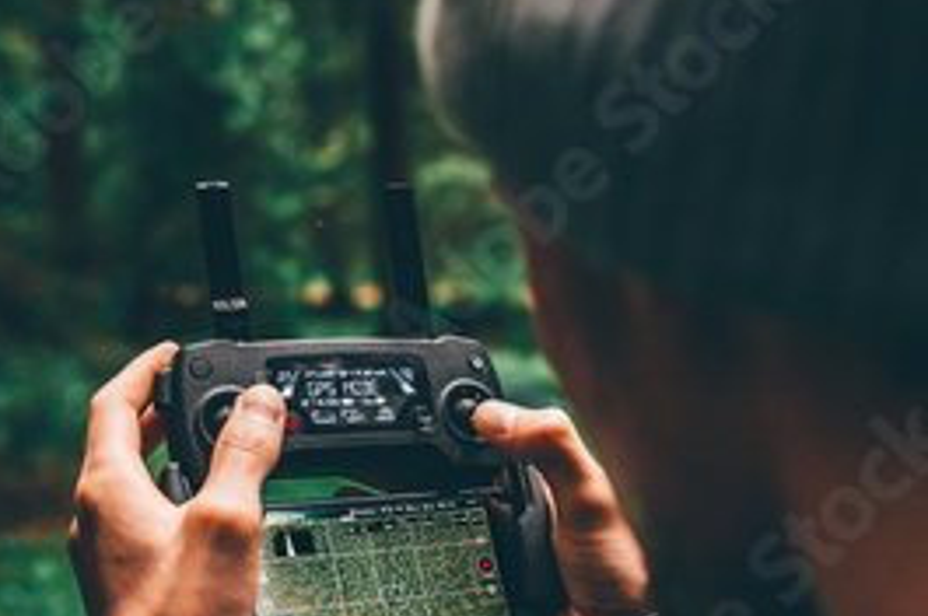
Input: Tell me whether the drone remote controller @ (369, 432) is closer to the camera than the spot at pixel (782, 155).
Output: no
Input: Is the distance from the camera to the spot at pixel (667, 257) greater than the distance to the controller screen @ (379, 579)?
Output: no
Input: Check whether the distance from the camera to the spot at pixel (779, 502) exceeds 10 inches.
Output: yes
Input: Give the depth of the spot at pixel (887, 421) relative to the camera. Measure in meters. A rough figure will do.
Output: 0.50 meters
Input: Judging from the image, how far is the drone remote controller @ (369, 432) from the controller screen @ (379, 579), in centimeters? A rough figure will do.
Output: 6 centimeters
